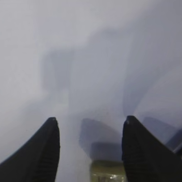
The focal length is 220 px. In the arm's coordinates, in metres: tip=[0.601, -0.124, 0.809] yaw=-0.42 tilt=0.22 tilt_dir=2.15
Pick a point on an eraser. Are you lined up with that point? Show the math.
Eraser: at (108, 179)
Going straight down, the gripper lands at: (93, 108)
Offset right in the image ≈ 0.012 m
Offset up in the image ≈ -0.039 m
Image right, in the arm's axes = (cos(yaw), sin(yaw)) = (cos(-0.42), sin(-0.42)) = (0.913, -0.408)
Image up, in the arm's axes = (-sin(yaw), cos(yaw)) = (0.408, 0.913)
Move = offset right * image right + offset up * image up = 0.012 * (0.913, -0.408) + (-0.039) * (0.408, 0.913) = (-0.005, -0.041) m
Target = tip + move = (0.601, -0.124) + (-0.005, -0.041) = (0.596, -0.165) m
Distance to move = sqrt((-0.005)^2 + (-0.041)^2) = 0.041 m
Lined up (within 0.02 m)? 0.041 >= 0.02, so no
